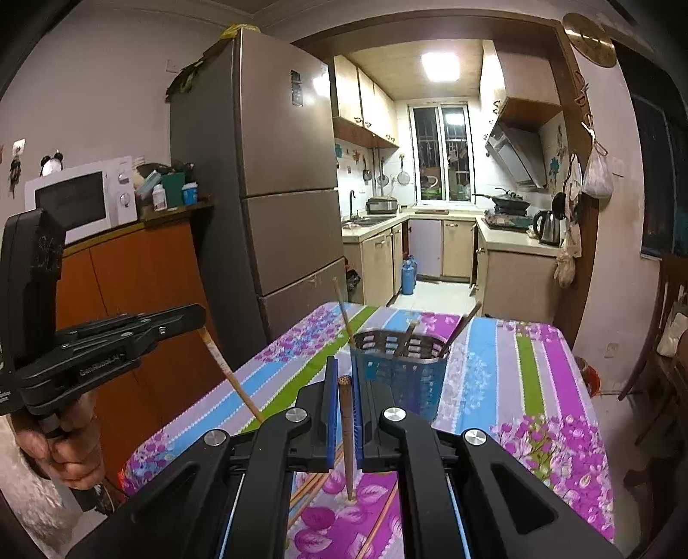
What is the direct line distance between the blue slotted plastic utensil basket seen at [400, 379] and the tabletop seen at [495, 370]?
around 27.2 centimetres
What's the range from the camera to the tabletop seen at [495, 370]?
around 48.6 centimetres
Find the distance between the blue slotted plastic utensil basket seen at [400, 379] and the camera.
around 37.0 centimetres
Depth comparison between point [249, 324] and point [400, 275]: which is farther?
point [400, 275]
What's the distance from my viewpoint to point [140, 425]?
around 67.9 centimetres
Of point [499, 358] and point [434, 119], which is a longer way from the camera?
point [434, 119]
